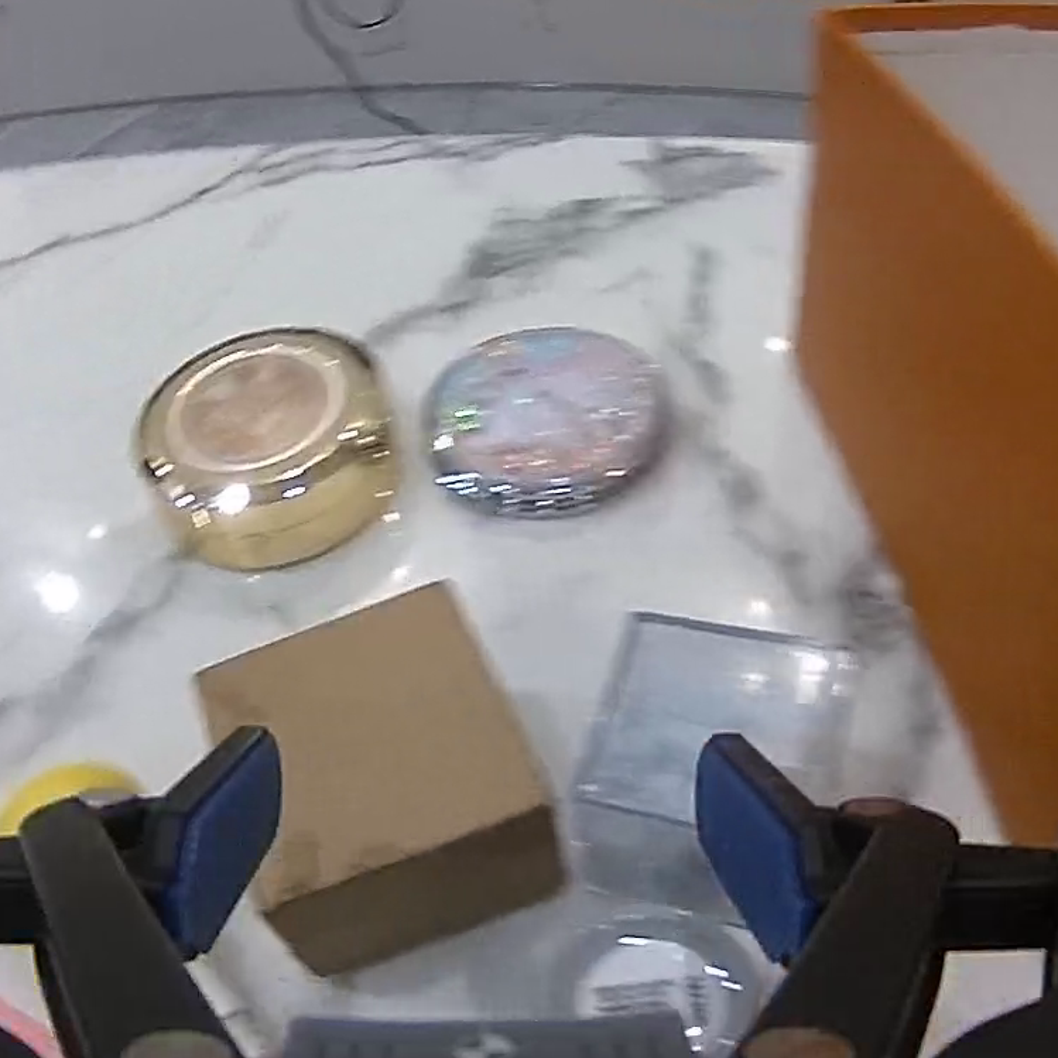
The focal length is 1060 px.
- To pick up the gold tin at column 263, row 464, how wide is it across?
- 6.9 centimeters
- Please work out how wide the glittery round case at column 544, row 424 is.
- 7.0 centimeters
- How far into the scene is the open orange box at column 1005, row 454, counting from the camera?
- 18.9 centimeters
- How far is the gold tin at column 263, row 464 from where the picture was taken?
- 27.7 centimeters
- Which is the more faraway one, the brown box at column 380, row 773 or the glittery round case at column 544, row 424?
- the glittery round case
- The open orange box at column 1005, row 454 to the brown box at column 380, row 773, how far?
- 13.5 centimeters
